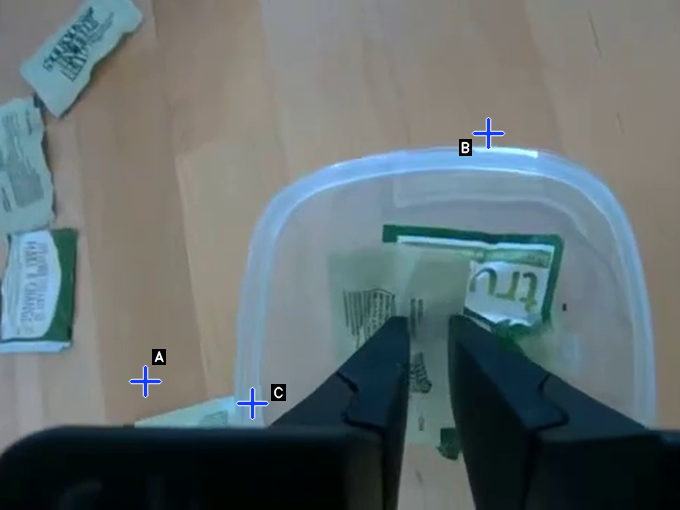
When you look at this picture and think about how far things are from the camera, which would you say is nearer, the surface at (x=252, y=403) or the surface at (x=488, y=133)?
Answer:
surface at (x=488, y=133)
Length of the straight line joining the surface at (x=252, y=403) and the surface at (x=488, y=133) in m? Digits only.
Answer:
0.121
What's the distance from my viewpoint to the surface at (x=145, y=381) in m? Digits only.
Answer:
0.182
